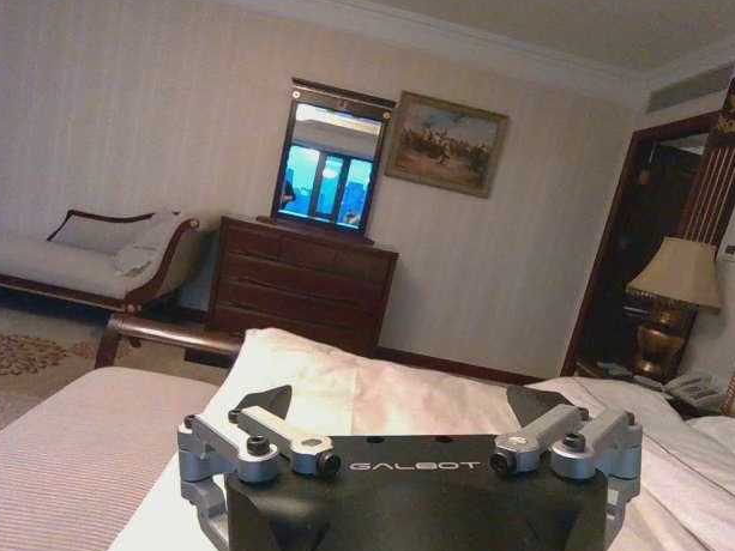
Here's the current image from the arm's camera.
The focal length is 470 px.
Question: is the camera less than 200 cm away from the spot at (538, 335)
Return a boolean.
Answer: False

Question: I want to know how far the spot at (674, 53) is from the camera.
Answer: 290 cm.

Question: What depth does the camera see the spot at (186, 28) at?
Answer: 316 cm.

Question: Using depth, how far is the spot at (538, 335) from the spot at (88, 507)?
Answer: 327 cm.

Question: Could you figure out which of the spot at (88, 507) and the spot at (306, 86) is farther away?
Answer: The spot at (306, 86).

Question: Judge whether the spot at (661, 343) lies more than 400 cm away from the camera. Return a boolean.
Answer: False

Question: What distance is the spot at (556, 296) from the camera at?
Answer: 356 cm.

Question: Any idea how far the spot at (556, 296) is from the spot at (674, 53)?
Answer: 173 cm.

